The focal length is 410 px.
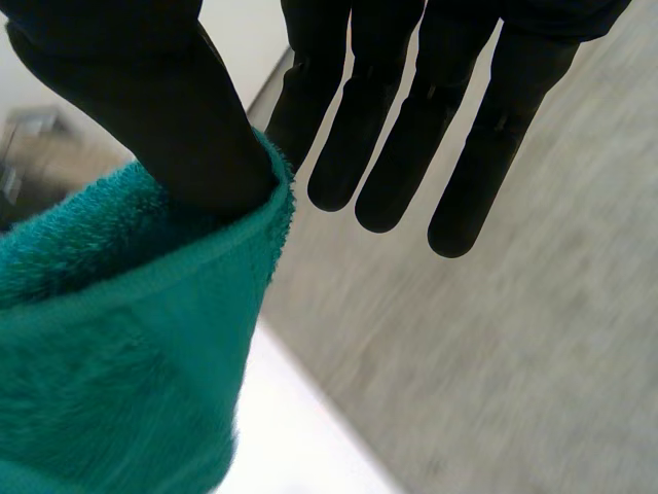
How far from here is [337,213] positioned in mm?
786

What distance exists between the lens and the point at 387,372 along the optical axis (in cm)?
68.2

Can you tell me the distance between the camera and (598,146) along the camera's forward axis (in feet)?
1.891

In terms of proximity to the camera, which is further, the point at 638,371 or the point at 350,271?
the point at 350,271

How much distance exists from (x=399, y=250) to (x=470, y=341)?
0.617ft

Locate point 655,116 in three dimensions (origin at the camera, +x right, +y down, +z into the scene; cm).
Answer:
(45.0, -17.3, 54.7)

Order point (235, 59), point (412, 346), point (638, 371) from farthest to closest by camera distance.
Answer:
point (235, 59) > point (412, 346) > point (638, 371)

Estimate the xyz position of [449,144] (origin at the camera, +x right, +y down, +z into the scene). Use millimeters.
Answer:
(214, -170, 694)

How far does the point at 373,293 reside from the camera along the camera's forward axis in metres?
0.719

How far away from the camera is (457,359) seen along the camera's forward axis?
62.8 centimetres

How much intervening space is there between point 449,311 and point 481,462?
0.222 meters

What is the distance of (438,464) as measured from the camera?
0.614 m

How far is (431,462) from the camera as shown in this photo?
620mm

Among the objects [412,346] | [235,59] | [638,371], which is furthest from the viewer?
[235,59]

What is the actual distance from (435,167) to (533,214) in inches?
7.00

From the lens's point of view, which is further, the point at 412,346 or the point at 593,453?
the point at 412,346

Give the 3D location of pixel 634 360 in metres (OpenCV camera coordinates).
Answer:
(0.399, 0.151, 0.516)

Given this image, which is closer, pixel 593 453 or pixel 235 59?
pixel 593 453

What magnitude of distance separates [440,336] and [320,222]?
0.313 m

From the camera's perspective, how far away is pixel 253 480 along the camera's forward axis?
477 mm

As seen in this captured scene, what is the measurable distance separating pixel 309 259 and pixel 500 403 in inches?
16.13

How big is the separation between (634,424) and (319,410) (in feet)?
1.457

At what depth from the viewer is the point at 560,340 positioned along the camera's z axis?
56.1 centimetres
